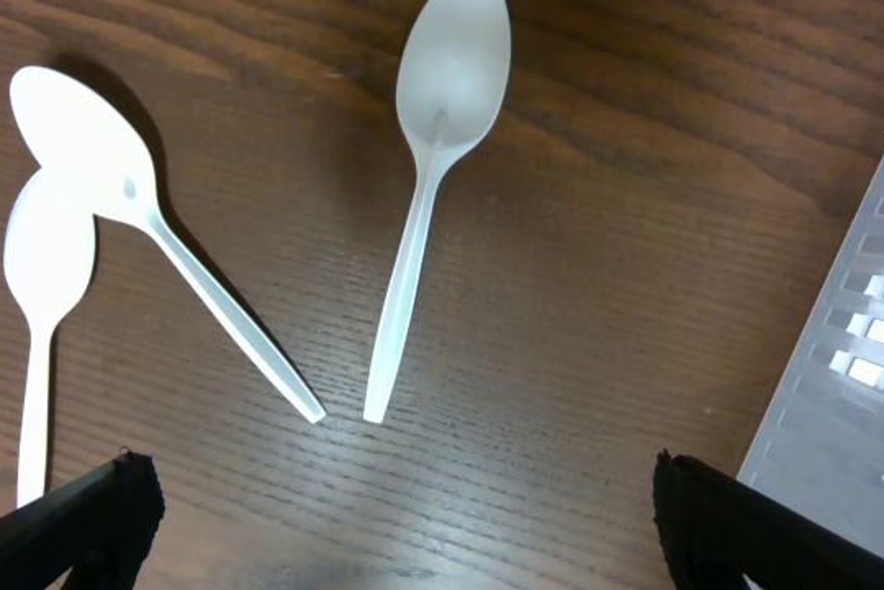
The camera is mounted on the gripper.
(1) In the wrist camera's image, what's the vertical gap between the white spoon at <85, 141> and the gripper's pointing direction (metres)?
Solution: 0.038 meters up
(2) how far is the white perforated plastic tray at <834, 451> off the gripper centerline, left or right (metres)?
Solution: 0.145 meters to the right
(3) How far to the left or right of where the gripper is pointing is the white spoon at <85, 141> (metres)?
Solution: 0.116 meters to the left
(4) How far forward, along the gripper's axis, is the white perforated plastic tray from the tips of the jaws (metres)?
Solution: 0.064 meters
(5) After going 0.07 meters forward, am I still short of the white spoon at <85, 141>? (yes/no)
Solution: yes
